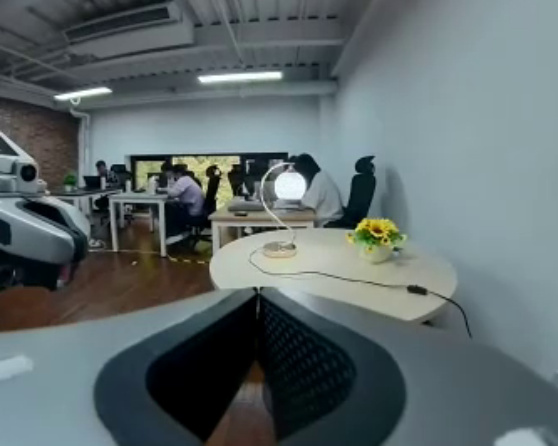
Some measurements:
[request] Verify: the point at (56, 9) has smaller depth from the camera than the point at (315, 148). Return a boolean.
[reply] True
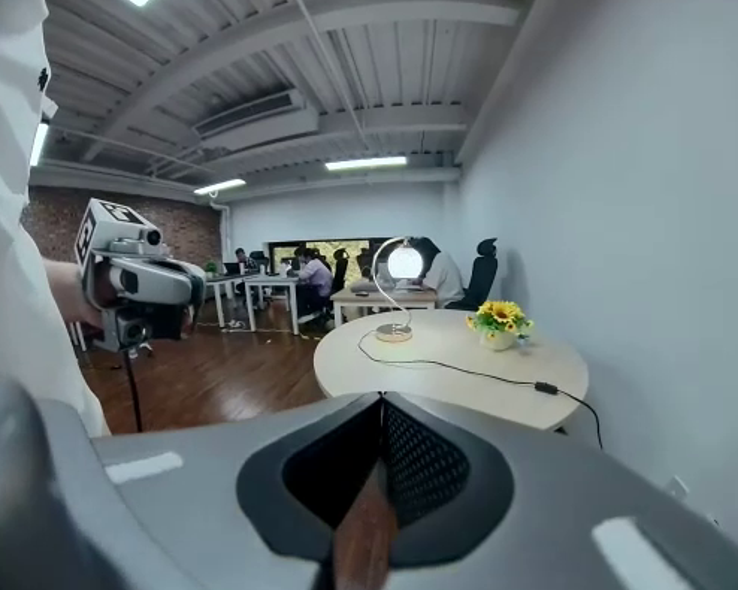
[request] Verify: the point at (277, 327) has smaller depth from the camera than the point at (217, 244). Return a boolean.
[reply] True
